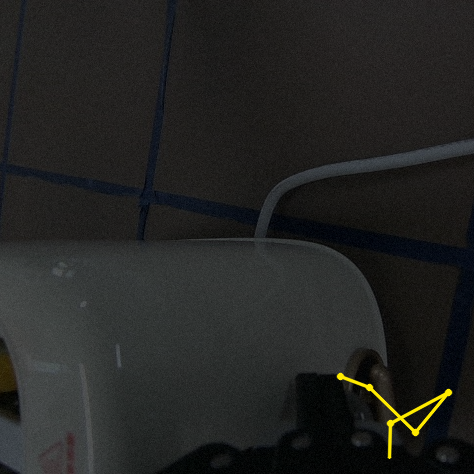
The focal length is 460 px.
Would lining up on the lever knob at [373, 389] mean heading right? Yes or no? Yes
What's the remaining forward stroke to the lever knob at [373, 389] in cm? About 3.2 centimeters
